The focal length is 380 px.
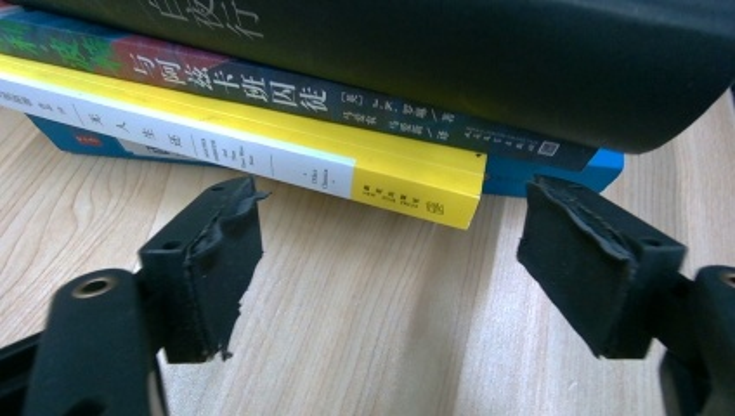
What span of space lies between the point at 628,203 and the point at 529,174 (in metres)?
0.06

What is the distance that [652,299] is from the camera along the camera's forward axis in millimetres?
68

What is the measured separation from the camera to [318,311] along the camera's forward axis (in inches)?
5.54

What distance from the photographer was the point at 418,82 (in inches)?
3.89

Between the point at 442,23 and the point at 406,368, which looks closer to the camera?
the point at 442,23

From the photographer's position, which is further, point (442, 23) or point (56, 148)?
point (56, 148)

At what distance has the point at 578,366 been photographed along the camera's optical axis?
13.1 centimetres

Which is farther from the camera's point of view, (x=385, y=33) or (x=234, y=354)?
(x=234, y=354)

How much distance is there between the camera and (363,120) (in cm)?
12.0

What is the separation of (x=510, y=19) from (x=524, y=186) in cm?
8.9

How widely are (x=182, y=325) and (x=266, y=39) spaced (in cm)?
7.5

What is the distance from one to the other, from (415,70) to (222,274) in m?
0.07

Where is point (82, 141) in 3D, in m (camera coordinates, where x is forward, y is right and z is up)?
(0.166, -0.127, 0.030)

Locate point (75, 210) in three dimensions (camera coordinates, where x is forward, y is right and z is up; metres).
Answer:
(0.162, -0.127, -0.001)

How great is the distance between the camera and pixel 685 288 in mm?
67

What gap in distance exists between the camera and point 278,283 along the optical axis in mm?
146

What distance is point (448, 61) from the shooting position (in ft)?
0.30
